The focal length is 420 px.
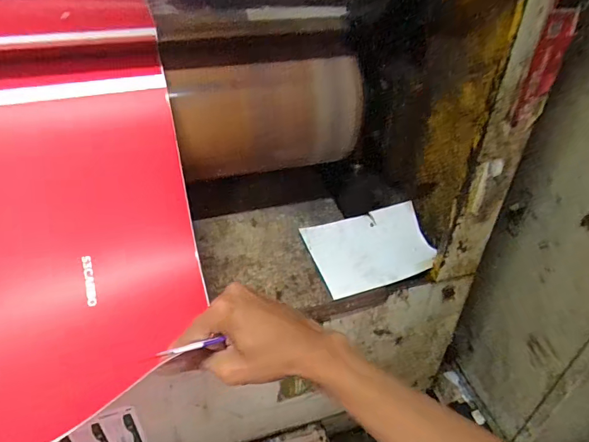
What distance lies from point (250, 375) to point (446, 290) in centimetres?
51.0

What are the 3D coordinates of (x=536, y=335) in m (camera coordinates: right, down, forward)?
(0.469, 0.224, 0.849)

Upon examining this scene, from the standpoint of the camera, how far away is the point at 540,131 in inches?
31.61

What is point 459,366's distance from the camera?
3.572ft

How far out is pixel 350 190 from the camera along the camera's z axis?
2.709 feet

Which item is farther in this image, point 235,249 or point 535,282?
point 535,282

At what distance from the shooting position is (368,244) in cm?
75.5

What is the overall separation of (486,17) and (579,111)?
28.6 cm

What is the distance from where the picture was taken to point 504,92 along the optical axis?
53.7 centimetres

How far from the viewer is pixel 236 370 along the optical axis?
332 millimetres

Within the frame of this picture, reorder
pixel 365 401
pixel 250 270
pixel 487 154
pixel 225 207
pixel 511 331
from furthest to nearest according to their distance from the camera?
pixel 511 331, pixel 225 207, pixel 250 270, pixel 487 154, pixel 365 401

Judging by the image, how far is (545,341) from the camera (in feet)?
2.72

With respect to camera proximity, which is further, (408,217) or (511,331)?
(511,331)

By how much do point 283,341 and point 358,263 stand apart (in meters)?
0.40

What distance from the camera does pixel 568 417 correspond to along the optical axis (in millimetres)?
1024

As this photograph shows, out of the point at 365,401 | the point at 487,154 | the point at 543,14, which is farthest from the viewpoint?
the point at 487,154

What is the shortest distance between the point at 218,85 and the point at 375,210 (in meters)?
0.37

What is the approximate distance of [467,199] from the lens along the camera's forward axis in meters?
0.63

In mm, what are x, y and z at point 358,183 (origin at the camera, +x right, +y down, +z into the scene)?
(124, -72, 820)

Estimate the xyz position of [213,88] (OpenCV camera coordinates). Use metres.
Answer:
(-0.122, -0.199, 0.620)

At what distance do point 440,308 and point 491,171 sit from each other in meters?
0.29

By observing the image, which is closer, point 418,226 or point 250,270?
point 250,270

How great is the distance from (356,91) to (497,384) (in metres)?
0.77
